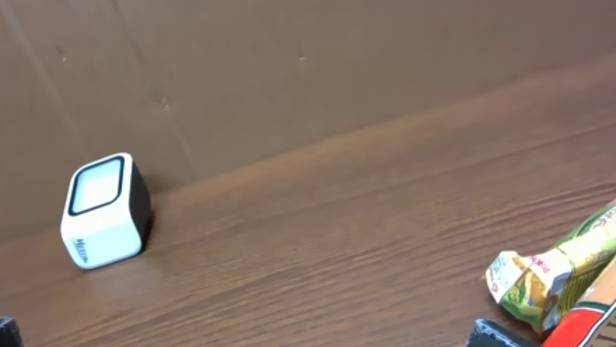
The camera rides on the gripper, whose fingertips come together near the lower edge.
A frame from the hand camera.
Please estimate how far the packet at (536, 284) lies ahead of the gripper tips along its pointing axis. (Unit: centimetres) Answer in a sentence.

Along the tool axis, the packet at (536, 284) sits beyond the tool tip by 13.1 centimeters.

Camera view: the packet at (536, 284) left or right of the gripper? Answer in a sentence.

The lateral correction needed for the packet at (536, 284) is to the right.

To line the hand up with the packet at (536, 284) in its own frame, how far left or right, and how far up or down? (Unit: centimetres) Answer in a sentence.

The gripper should go 16.2 centimeters to the right and 8.7 centimeters down.

